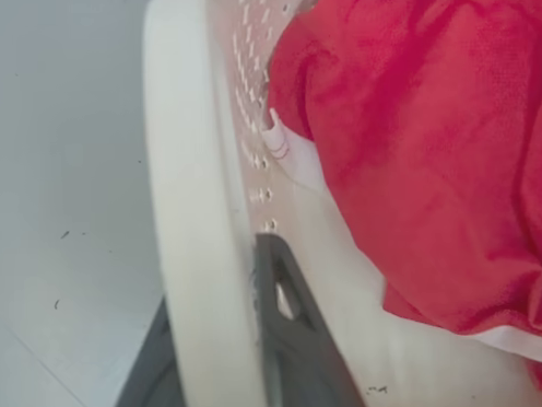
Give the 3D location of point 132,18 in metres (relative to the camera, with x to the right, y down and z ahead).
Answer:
(-0.067, -0.089, 0.247)

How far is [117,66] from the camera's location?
0.812 feet

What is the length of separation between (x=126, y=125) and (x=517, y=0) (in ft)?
0.561

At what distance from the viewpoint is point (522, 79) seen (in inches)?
7.29

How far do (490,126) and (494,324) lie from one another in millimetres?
67

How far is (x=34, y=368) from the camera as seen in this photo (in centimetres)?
25.1

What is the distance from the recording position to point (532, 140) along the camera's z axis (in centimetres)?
18.4

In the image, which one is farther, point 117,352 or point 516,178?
point 117,352

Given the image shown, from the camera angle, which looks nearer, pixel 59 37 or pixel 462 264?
pixel 462 264

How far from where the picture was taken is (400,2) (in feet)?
0.586

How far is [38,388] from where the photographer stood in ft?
0.827

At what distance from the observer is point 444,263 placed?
188 millimetres

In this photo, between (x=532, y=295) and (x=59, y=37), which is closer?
(x=532, y=295)

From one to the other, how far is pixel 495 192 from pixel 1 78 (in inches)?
8.69

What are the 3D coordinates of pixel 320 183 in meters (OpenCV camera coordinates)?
(0.018, -0.008, 0.202)

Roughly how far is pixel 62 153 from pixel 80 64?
0.143 ft

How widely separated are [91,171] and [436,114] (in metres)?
0.158

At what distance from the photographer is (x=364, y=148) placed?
0.188 m

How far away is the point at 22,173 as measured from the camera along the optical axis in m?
0.247

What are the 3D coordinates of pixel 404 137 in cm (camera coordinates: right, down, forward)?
(4.5, -2.3, 18.2)

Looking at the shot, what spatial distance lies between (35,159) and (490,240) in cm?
19.9
